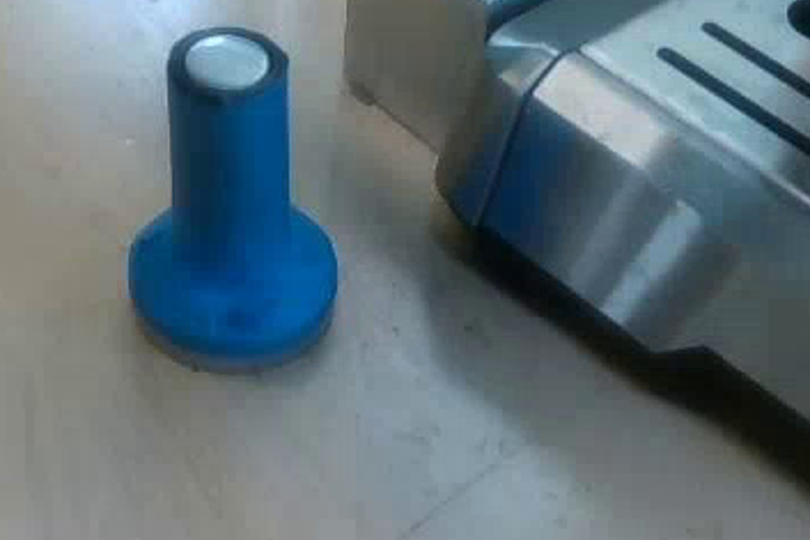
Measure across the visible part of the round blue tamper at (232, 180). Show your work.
True size: about 7.6 cm
Endpoints: (232, 28), (232, 368)
Size in the image = 368 - 28 = 340 px
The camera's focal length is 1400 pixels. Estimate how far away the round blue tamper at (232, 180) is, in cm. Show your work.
Distance = focal length * true size / size in the image = 1400 * 7.6 / 340 = 31.3 cm
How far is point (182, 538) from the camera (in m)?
0.304
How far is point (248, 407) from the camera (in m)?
0.327
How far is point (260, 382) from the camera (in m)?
0.331
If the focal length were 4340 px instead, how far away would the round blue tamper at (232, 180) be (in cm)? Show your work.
Distance = focal length * true size / size in the image = 4340 * 7.6 / 340 = 97.0 cm
